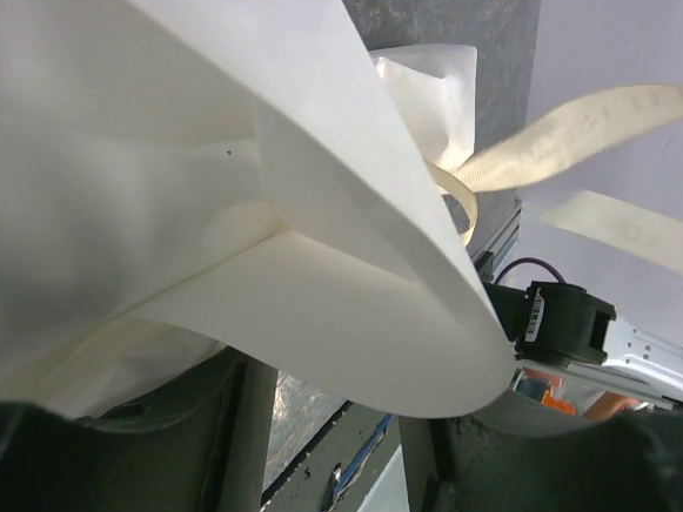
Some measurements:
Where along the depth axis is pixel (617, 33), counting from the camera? 62.5cm.
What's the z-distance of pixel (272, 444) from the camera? 25.5cm.
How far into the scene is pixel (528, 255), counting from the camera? 81.5cm.
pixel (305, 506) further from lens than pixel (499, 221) No.
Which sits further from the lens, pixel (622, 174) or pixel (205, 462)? Pixel (622, 174).
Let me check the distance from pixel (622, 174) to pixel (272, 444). 67.2cm.
